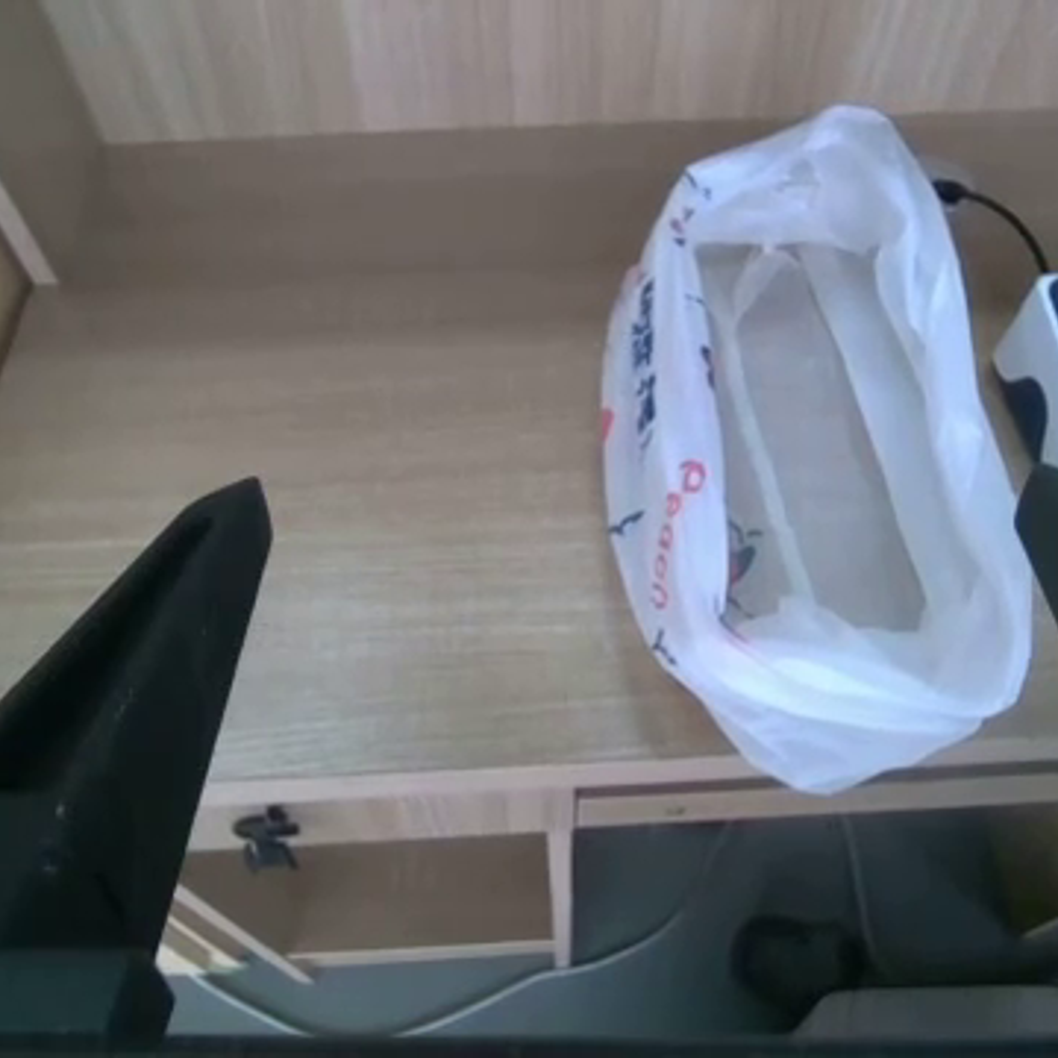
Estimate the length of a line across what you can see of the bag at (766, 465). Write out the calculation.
Actual size ~ 17.7 cm
Edges: (608, 503), (983, 414)
Size in pixels = sqrt((983 - 608)**2 + (503 - 414)**2) = 385 px
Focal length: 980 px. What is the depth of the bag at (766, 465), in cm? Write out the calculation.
Distance from the camera = focal length * actual size / size in pixels = 980 * 17.7 / 385 = 45.1 cm
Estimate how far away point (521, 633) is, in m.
0.471
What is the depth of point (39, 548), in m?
0.498
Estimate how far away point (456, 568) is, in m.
0.490
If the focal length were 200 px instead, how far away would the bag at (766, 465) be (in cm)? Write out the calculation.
Distance from the camera = focal length * actual size / size in pixels = 200 * 17.7 / 385 = 9.2 cm
